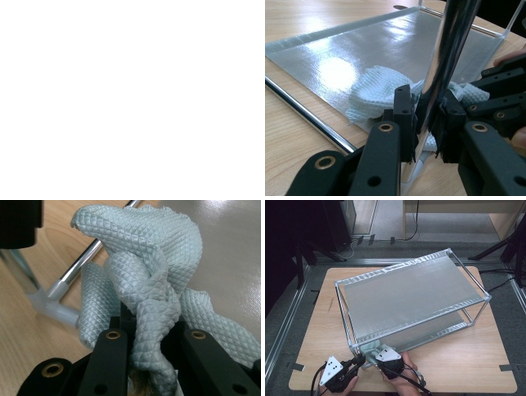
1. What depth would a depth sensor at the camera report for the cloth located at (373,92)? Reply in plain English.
Close to 0.151 m.
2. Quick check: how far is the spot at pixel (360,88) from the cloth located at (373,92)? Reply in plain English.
Straight line: 0.014 m.
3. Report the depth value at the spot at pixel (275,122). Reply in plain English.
It's 0.174 m away.
